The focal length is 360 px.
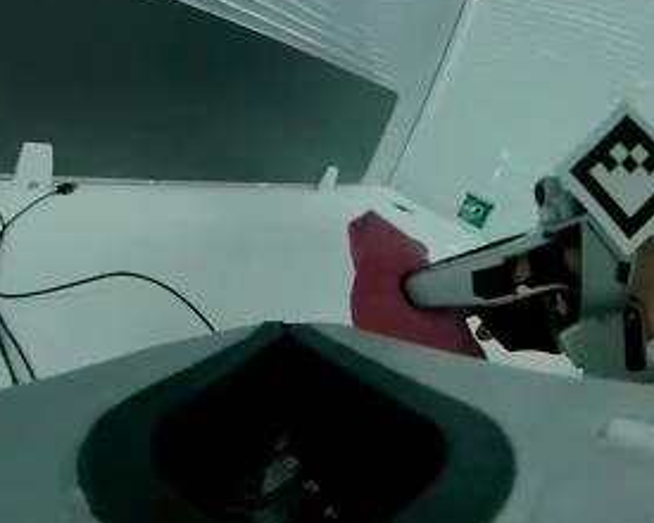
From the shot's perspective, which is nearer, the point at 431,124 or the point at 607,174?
the point at 607,174

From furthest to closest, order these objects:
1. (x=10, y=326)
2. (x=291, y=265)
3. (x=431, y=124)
1. (x=431, y=124)
2. (x=291, y=265)
3. (x=10, y=326)

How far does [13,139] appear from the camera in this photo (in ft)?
0.91

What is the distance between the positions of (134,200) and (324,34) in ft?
1.40

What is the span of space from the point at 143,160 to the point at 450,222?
2.531ft

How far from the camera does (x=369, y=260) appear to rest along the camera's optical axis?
0.28 m

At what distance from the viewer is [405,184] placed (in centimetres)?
102.6

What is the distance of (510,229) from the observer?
89.0 centimetres

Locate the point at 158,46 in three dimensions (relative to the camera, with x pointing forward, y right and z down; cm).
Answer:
(32.4, -19.2, -23.6)

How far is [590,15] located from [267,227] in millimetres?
912

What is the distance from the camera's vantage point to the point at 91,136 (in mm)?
339

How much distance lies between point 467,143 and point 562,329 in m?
0.79

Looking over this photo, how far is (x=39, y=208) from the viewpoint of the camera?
0.31 meters

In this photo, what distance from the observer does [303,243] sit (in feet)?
1.67

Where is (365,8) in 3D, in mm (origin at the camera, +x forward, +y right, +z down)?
(564, 85, -470)

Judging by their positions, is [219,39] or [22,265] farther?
[219,39]

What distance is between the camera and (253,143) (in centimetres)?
53.2

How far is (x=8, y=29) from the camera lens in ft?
0.67

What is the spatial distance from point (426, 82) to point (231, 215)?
709 millimetres

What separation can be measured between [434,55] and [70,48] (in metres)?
0.87

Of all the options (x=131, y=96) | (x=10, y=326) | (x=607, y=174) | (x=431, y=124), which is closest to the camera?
(x=607, y=174)

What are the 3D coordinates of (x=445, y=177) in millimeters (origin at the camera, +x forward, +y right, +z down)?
(956, 332, -220)
